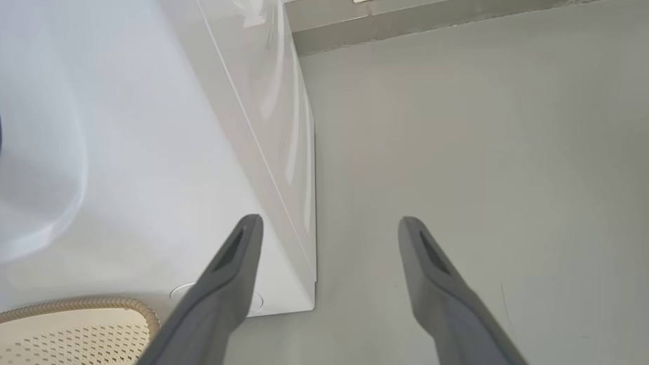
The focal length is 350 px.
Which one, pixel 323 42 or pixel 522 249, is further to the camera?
pixel 323 42

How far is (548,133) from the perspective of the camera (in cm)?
56.7

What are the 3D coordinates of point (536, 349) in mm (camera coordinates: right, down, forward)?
(221, 175, 361)

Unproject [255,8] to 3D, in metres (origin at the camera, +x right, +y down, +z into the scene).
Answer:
(-0.069, -0.176, 0.338)

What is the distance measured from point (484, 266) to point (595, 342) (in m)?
0.128

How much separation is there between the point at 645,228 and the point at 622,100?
0.916 feet

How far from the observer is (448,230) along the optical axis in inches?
18.95

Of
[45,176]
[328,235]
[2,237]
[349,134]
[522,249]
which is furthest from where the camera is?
[349,134]

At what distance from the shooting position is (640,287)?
0.380 m

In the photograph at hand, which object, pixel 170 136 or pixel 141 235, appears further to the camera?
pixel 141 235

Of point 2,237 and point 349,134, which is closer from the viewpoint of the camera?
point 2,237

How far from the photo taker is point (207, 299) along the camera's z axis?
7.0cm

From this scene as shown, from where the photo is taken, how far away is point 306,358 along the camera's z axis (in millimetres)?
404

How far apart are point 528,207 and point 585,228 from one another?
69mm

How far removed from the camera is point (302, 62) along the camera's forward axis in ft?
2.937

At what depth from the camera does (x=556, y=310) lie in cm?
38.4

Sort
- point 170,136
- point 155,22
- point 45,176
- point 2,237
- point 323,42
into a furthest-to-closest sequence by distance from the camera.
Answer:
point 323,42, point 2,237, point 45,176, point 170,136, point 155,22

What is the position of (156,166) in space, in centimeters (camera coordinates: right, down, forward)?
(-11.5, -1.1, 23.2)

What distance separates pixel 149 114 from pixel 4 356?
0.414 m

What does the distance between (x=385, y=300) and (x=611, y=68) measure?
25.32 inches

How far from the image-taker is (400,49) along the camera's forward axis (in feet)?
2.758

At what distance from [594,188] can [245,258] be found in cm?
56.2

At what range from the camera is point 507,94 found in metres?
0.657
